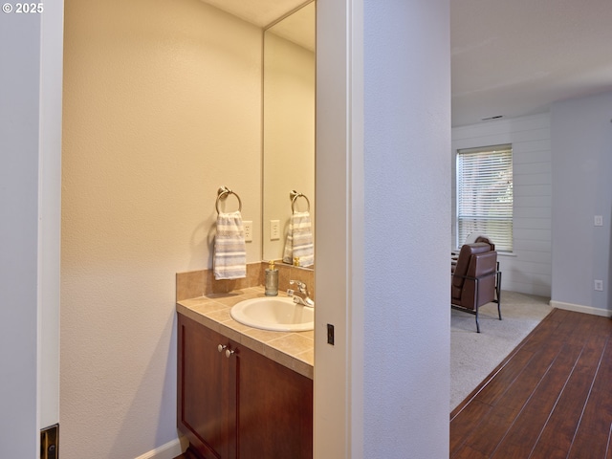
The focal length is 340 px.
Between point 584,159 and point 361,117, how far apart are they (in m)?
4.50

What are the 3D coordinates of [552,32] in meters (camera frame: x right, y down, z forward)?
(1.87, -1.50, 2.60)

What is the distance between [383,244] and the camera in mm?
1060

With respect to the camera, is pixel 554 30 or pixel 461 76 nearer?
pixel 554 30

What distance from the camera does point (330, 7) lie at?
0.94 meters

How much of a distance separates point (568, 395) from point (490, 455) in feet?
3.31

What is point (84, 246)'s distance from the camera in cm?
147

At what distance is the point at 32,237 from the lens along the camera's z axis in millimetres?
384

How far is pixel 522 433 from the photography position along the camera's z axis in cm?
198

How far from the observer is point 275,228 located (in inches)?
84.9

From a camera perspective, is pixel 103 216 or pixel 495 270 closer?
pixel 103 216

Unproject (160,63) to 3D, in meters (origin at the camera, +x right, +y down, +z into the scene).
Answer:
(-0.71, -0.81, 1.67)

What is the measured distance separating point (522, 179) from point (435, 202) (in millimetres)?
4576

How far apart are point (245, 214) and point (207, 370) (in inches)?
35.5

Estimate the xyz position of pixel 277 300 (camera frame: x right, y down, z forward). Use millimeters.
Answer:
(-151, 381, 1830)

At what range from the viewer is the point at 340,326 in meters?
0.93

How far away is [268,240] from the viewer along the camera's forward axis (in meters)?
2.16

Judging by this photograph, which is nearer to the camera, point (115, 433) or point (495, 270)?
point (115, 433)

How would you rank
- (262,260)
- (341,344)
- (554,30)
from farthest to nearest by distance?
(554,30), (262,260), (341,344)

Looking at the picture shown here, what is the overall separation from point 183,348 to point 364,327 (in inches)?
45.3

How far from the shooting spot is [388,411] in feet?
3.57

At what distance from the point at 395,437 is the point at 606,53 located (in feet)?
12.1

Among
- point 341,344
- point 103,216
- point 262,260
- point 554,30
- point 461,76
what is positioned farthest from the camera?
point 461,76
